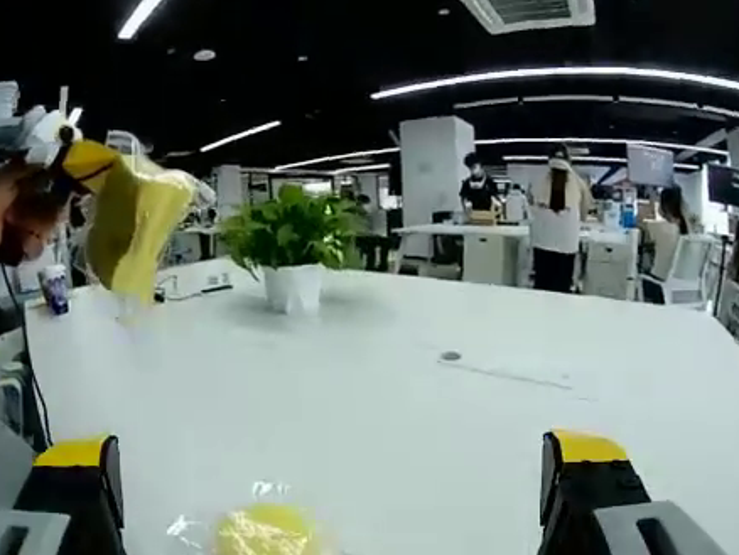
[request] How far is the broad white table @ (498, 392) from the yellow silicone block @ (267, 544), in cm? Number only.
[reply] 38.8
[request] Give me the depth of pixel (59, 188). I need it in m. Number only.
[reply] 0.206
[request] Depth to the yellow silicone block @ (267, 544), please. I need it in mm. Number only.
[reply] 193
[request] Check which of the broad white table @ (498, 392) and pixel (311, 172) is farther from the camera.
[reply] pixel (311, 172)
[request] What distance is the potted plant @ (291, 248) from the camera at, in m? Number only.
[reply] 0.829
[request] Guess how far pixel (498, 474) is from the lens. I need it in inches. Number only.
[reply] 12.3
